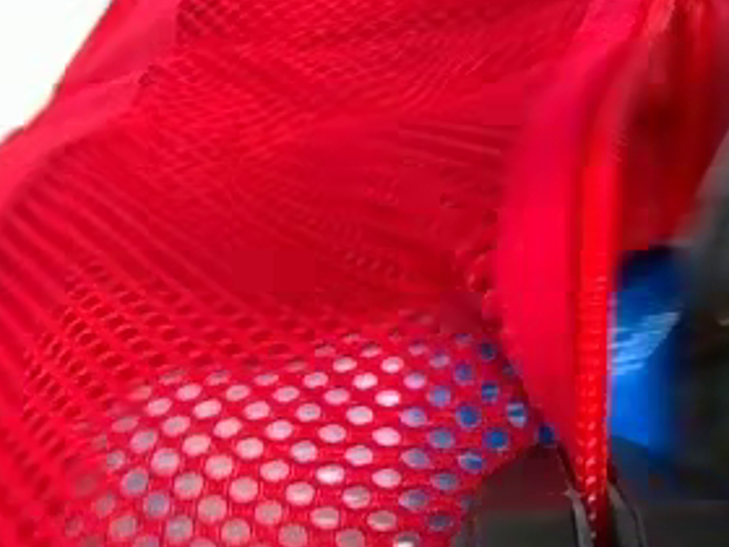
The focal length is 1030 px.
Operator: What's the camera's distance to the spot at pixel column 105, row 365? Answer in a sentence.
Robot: In camera coordinates, the spot at pixel column 105, row 365 has a depth of 132mm.
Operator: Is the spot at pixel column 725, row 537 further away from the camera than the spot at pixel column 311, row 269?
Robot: No
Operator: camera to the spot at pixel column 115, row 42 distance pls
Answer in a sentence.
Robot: The spot at pixel column 115, row 42 is at a depth of 231mm.
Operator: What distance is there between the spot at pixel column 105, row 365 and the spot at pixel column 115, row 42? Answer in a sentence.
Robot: As the crow flies, the spot at pixel column 105, row 365 to the spot at pixel column 115, row 42 is 118mm.
